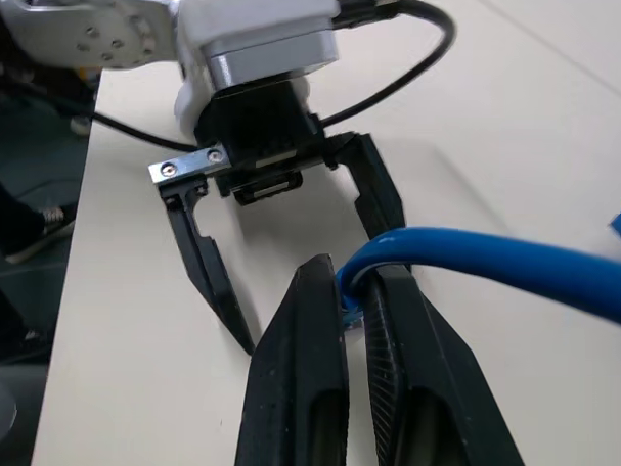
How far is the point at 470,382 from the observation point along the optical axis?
0.206 ft

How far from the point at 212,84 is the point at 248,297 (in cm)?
12.0

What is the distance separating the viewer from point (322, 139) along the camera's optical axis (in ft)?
0.555

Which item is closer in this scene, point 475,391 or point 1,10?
point 475,391

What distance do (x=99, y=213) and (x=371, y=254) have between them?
22.7 centimetres

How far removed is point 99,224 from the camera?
0.800ft

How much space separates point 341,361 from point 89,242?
0.726 ft

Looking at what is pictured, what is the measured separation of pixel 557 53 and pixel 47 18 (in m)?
0.388

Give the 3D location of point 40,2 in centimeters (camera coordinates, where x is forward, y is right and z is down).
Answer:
(17.2, -11.8, -10.1)

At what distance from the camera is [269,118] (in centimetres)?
16.0

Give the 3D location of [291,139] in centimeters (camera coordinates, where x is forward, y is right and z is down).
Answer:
(16.3, -0.8, -3.8)

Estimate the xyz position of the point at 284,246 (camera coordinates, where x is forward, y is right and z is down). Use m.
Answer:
(0.228, -0.014, 0.008)

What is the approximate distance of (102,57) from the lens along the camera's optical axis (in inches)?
7.83

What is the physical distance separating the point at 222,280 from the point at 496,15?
0.405 m

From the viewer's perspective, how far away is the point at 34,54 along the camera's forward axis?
0.631 ft

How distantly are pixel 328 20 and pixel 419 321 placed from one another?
0.094 metres

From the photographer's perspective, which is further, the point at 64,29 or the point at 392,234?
the point at 64,29

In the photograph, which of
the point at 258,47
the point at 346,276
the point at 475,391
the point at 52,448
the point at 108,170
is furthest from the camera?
the point at 108,170

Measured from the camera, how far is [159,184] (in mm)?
158

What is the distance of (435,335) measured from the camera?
67 millimetres

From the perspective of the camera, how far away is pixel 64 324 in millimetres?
206

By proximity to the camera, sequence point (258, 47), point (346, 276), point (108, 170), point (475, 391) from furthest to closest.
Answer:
point (108, 170) → point (258, 47) → point (346, 276) → point (475, 391)
